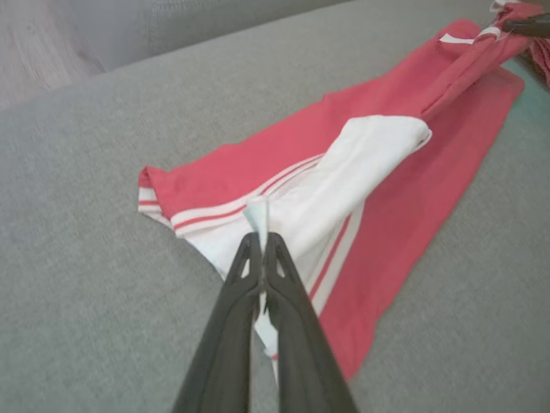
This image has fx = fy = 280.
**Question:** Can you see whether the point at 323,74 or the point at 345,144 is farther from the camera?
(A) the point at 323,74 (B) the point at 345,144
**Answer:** A

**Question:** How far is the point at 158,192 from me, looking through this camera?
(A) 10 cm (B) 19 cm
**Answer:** B

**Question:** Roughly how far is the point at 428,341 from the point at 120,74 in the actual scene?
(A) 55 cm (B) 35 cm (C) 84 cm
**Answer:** B

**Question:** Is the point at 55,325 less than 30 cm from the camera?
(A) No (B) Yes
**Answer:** B

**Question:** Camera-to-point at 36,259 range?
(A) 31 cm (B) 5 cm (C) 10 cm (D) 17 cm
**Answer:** D

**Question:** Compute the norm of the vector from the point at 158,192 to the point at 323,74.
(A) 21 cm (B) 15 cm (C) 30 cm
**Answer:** A

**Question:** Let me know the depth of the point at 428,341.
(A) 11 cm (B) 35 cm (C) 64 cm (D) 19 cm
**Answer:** D

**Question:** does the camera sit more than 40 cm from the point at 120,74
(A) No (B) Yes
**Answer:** A

